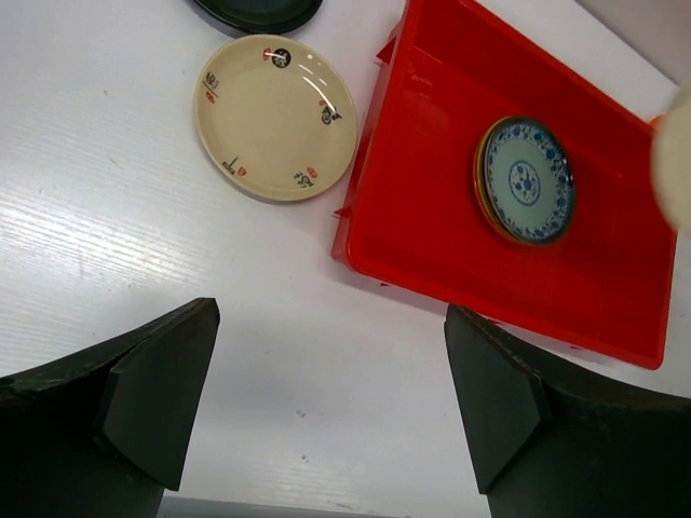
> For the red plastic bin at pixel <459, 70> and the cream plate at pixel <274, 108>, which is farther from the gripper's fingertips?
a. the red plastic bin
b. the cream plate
a. the red plastic bin
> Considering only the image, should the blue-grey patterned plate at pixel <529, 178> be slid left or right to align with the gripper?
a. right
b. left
b. left
